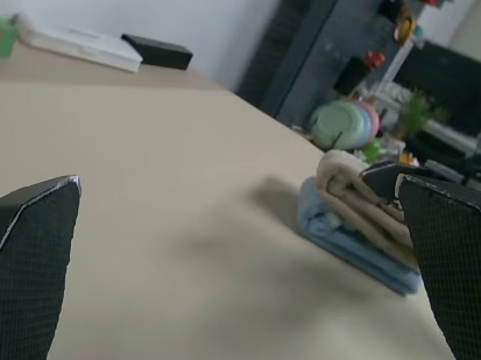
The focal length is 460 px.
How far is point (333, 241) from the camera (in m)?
0.49
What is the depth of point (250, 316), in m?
0.33
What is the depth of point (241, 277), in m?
0.37
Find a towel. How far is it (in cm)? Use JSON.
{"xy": [322, 225], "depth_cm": 48.9}
